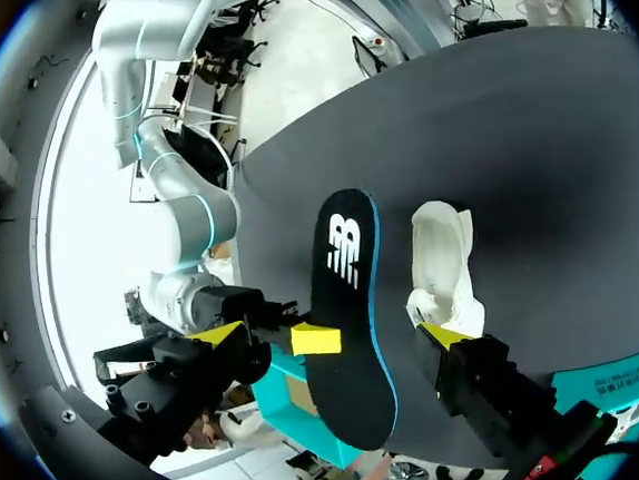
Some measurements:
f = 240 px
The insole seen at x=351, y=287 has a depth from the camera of 176 millimetres.
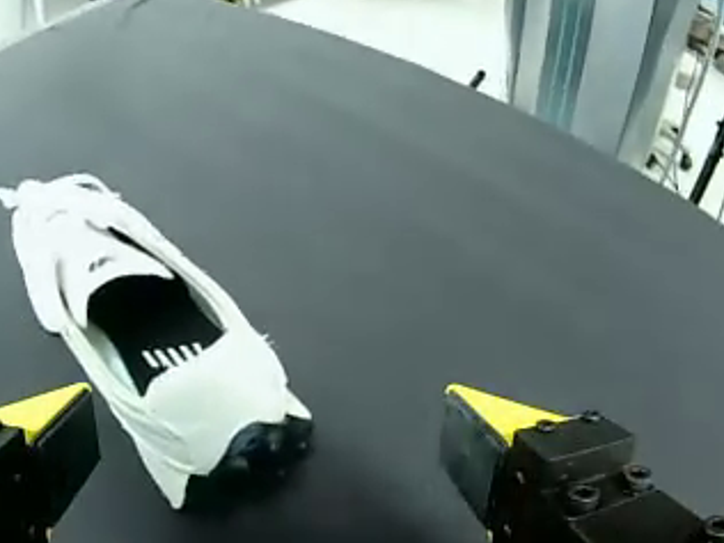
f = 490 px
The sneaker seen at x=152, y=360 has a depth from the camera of 249 millimetres.
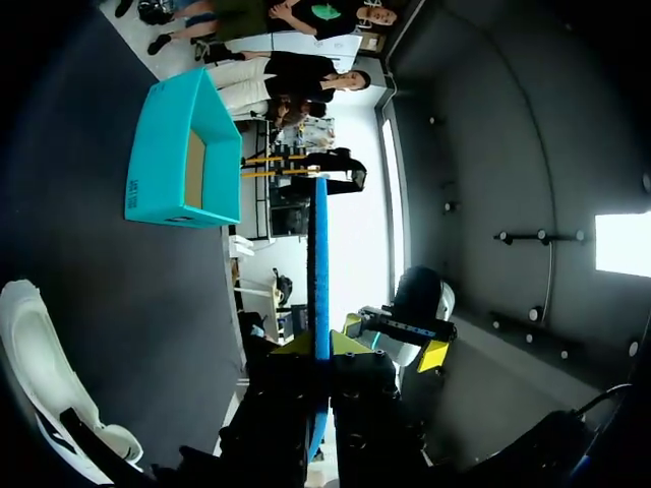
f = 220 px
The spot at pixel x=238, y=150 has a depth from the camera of 612 millimetres.
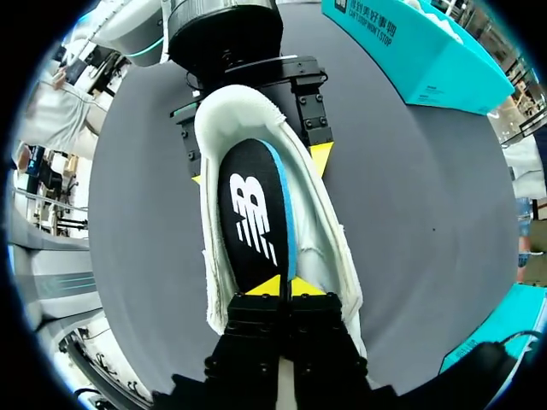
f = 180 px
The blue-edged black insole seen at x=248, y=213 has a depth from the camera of 103 millimetres.
